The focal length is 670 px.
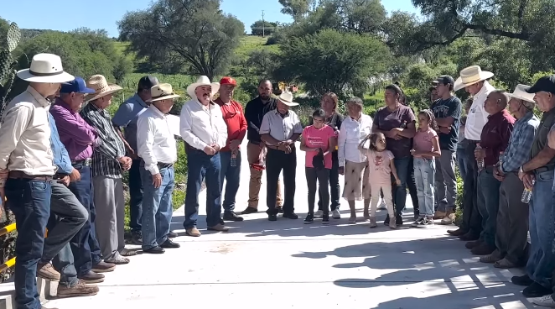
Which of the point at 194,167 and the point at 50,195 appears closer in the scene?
the point at 50,195

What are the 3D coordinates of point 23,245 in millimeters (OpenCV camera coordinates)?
(-1855, 666, 5029)

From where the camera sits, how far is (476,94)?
793cm

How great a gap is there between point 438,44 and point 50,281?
998 inches

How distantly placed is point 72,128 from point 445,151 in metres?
5.16

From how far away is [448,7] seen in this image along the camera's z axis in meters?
27.4

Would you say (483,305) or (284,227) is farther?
(284,227)

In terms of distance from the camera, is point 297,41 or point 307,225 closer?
point 307,225

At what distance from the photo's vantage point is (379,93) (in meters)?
46.2

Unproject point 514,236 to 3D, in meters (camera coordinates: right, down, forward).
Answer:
(2.35, 0.81, 6.52)

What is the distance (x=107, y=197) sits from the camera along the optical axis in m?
6.83

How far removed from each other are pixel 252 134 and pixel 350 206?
1795 millimetres

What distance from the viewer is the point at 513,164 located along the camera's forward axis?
6.12 metres

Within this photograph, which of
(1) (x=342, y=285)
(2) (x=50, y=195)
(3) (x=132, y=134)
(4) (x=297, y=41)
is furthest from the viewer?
(4) (x=297, y=41)

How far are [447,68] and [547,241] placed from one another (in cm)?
3815

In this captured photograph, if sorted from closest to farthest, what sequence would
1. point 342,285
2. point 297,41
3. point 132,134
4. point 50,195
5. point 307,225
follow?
point 50,195 < point 342,285 < point 132,134 < point 307,225 < point 297,41

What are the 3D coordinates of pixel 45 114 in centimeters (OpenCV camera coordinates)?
(-177, -30, 526)

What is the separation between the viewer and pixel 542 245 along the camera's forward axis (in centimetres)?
564

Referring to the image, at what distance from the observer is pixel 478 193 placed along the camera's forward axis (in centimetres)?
753

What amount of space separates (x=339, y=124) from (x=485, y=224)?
317cm

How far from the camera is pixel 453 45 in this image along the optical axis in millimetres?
33287

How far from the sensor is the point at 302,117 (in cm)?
3173

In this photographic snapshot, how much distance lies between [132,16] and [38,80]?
68.1 metres
